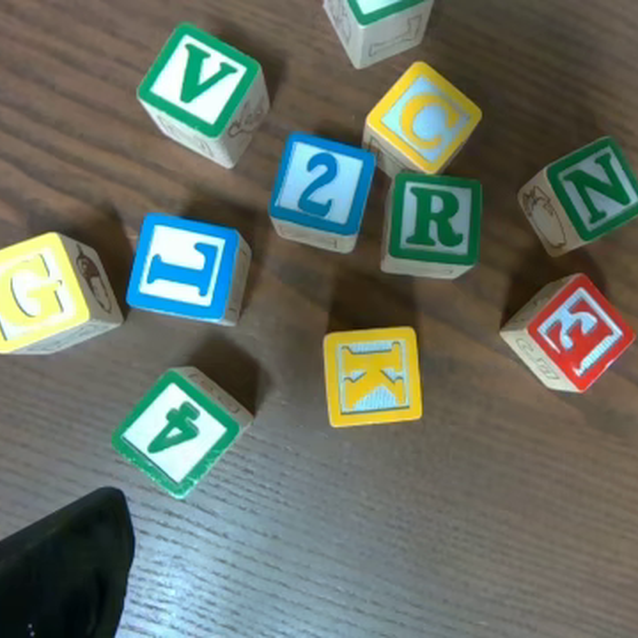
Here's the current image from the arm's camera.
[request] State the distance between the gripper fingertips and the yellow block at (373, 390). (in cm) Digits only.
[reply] 9.0
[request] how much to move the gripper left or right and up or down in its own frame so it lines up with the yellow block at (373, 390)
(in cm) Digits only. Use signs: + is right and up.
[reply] [-0.8, -3.0]
